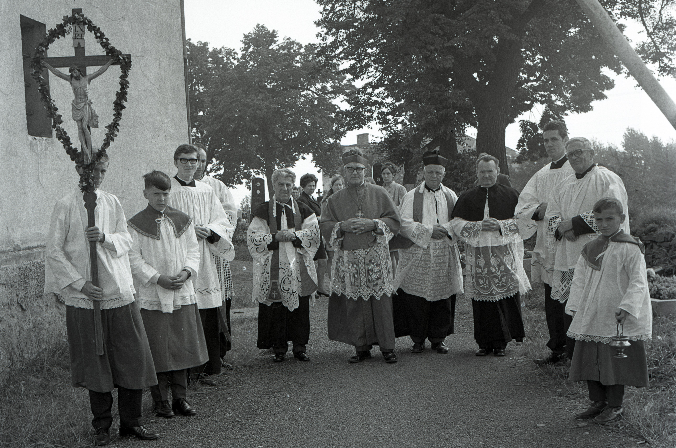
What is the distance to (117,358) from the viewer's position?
15.1 ft

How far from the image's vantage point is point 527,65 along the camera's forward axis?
21.7 metres

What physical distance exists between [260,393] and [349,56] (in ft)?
59.4

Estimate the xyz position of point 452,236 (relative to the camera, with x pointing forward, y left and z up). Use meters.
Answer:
(7.51, -1.34, -0.14)

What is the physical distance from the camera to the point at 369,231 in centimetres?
727

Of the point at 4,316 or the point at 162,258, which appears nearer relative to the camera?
the point at 162,258

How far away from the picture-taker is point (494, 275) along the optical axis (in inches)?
276

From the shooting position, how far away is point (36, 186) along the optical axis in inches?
272

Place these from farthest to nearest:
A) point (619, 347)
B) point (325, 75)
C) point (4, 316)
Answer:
point (325, 75) > point (4, 316) > point (619, 347)

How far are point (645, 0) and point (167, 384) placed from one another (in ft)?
66.9

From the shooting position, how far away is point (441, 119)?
67.2 feet

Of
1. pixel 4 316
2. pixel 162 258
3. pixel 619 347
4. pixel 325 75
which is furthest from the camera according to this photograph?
pixel 325 75

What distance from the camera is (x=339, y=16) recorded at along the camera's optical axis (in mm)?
22484

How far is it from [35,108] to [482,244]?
5159 mm

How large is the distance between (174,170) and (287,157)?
2869cm

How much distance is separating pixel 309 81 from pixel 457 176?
67.6 feet

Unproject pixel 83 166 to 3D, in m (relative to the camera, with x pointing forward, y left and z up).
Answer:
(4.56, 1.81, 0.41)

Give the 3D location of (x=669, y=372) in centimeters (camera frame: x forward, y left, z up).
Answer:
(545, -280, -126)

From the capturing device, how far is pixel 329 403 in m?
5.48

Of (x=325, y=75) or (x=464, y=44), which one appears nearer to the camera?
(x=464, y=44)

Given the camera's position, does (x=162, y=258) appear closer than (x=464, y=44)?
Yes

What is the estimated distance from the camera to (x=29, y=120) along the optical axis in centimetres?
701

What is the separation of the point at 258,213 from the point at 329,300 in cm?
130
